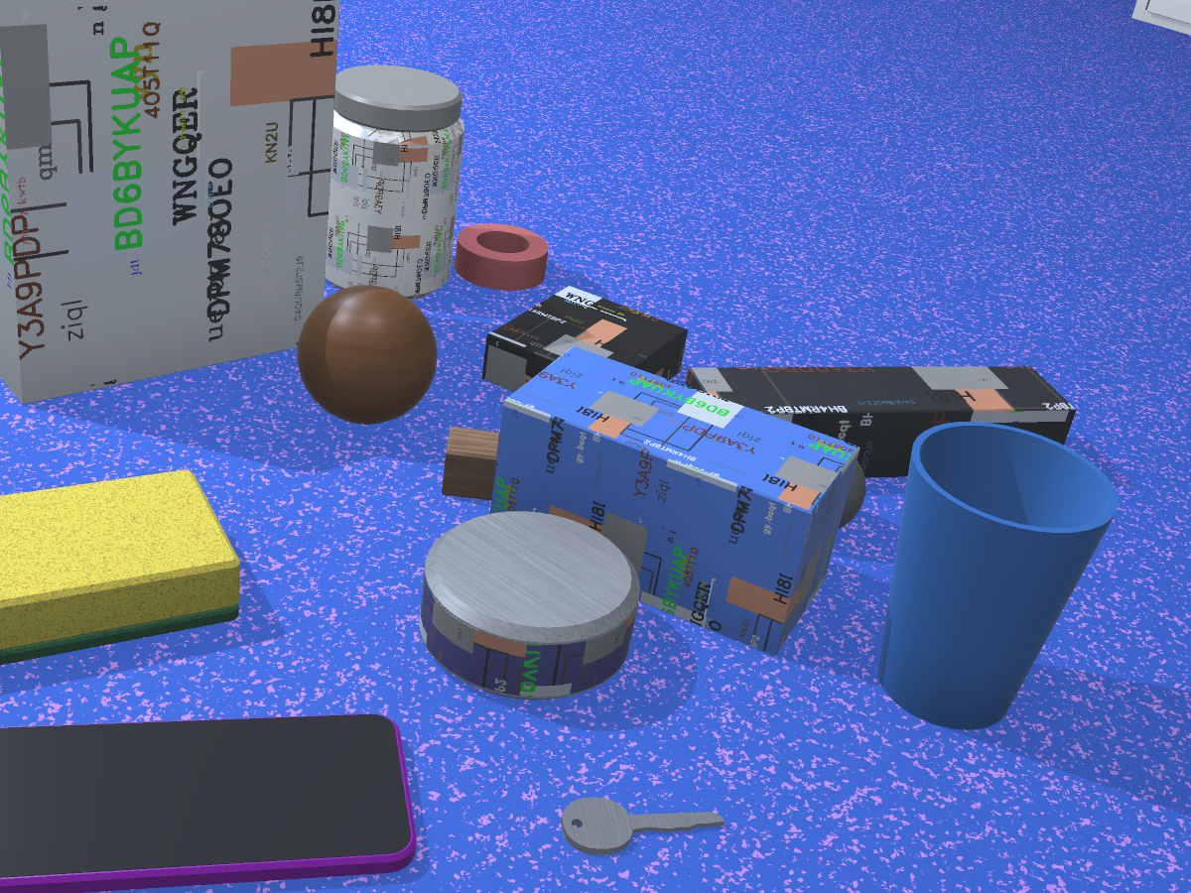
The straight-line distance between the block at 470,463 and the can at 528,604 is 12.6 cm.
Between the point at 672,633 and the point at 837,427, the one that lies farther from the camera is the point at 837,427.
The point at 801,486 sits 59.0 cm from the camera.
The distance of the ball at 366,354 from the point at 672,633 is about 19.3 cm.
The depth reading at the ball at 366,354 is 68.1 cm.
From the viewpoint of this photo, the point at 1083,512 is 57.4 cm away.
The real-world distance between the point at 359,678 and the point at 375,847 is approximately 9.4 cm.
